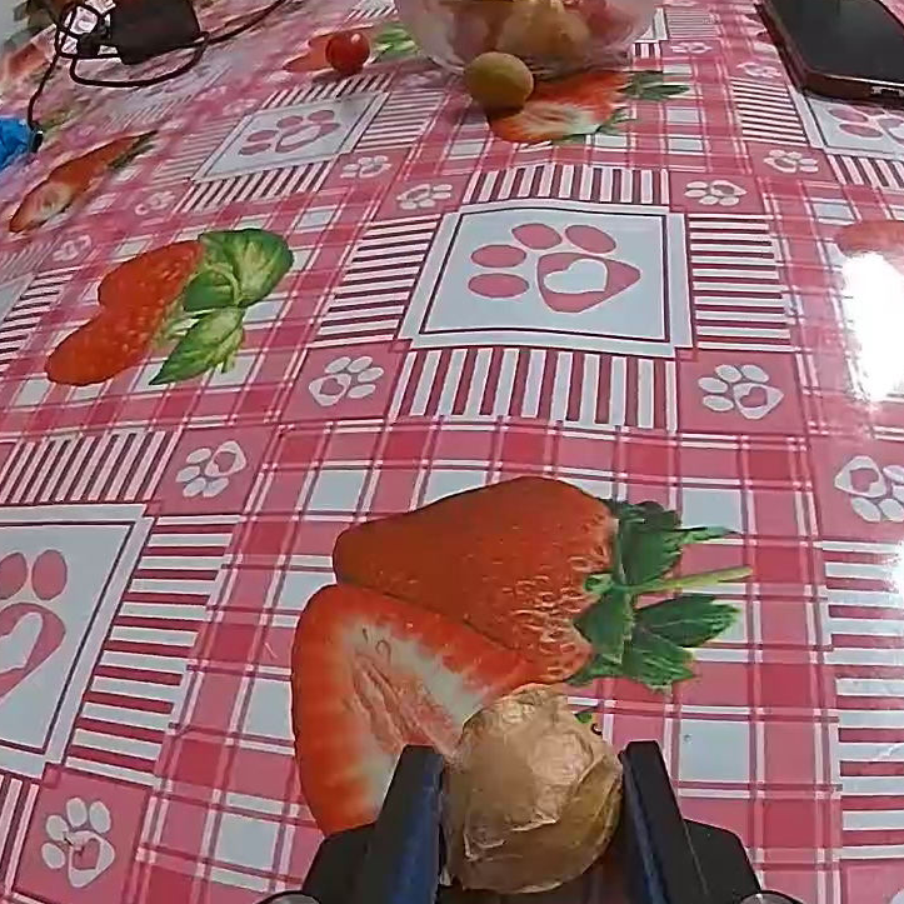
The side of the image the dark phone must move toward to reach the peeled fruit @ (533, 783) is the left.
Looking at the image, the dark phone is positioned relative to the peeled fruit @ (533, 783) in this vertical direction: up.
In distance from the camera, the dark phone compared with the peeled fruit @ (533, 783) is farther.
